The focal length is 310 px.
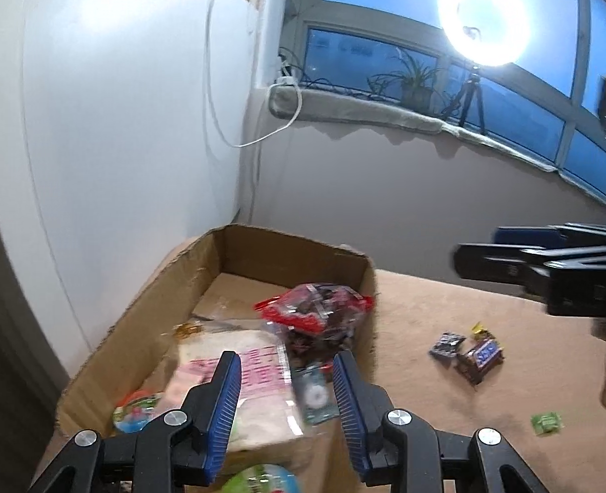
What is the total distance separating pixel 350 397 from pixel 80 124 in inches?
9.66

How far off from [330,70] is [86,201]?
1365 millimetres

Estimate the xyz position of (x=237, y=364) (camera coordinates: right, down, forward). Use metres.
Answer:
(-0.025, 0.044, 0.108)

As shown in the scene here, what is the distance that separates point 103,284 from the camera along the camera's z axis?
0.241 metres

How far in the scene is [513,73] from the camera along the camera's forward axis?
1.134m

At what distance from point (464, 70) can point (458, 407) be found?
5.071 feet

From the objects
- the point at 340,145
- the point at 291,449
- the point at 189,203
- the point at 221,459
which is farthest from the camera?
the point at 340,145

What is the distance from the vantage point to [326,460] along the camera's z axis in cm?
17.6

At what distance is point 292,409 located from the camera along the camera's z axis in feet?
0.557

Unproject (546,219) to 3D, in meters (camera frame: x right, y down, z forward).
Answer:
(0.763, -0.108, 0.740)

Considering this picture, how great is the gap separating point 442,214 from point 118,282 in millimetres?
774

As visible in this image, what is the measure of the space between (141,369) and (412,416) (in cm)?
20.7

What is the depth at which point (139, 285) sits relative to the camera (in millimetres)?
316

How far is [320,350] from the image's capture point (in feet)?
0.782

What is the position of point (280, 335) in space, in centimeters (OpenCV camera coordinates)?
(-1.7, 6.5, 21.9)

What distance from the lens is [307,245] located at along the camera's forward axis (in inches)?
12.38

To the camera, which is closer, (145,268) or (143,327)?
(143,327)

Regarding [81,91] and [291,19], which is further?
[291,19]

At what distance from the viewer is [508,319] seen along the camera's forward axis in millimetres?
351

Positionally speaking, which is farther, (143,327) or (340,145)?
(340,145)

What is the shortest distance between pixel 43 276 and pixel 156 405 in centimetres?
11.8

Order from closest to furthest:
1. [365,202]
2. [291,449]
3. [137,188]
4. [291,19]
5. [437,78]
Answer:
[291,449] → [137,188] → [365,202] → [291,19] → [437,78]

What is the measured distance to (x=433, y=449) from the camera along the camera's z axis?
6.0cm
